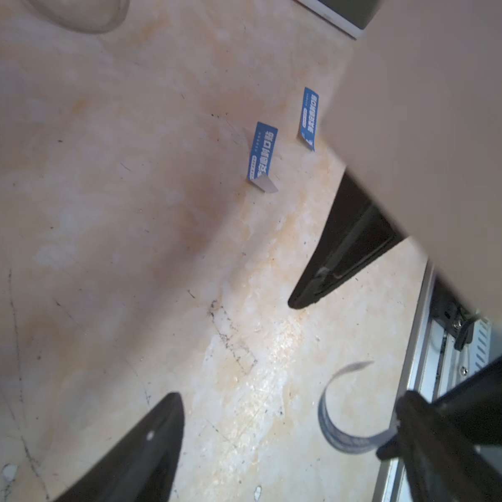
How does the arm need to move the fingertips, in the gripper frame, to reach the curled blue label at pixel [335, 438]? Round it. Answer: 0.04 m right, then 0.15 m down, then 0.08 m forward
